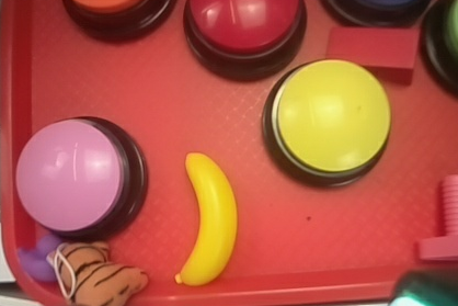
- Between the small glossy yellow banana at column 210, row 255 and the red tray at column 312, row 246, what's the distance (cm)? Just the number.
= 7.1
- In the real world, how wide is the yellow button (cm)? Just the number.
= 7.3
